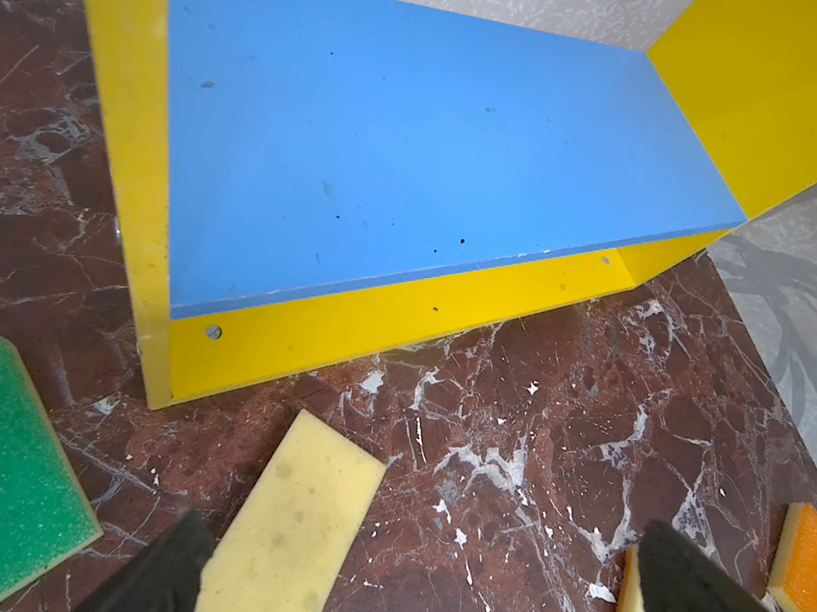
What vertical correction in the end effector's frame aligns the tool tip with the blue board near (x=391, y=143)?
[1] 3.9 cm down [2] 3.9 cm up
[2] 3.9 cm up
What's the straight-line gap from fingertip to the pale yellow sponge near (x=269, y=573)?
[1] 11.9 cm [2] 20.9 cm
[2] 20.9 cm
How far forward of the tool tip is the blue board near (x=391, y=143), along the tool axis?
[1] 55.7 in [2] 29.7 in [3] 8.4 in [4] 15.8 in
[3] 8.4 in
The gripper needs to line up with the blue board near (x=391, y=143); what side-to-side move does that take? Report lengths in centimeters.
1.3 cm to the left
